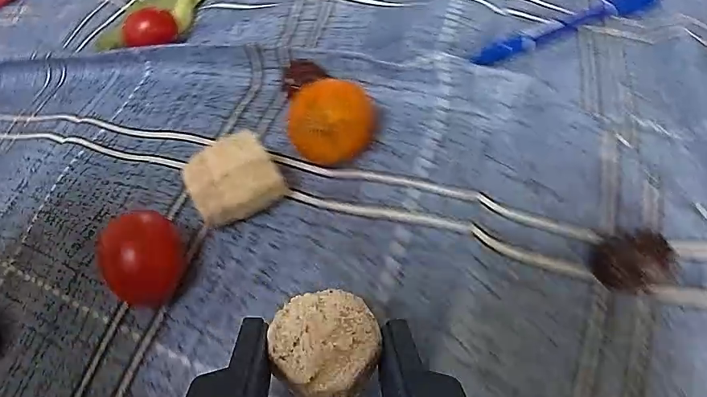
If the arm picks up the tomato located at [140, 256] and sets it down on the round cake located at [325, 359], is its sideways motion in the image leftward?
No.
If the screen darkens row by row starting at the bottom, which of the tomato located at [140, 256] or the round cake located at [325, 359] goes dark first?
The round cake.
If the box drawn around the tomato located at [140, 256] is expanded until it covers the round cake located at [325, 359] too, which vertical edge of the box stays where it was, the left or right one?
Left.
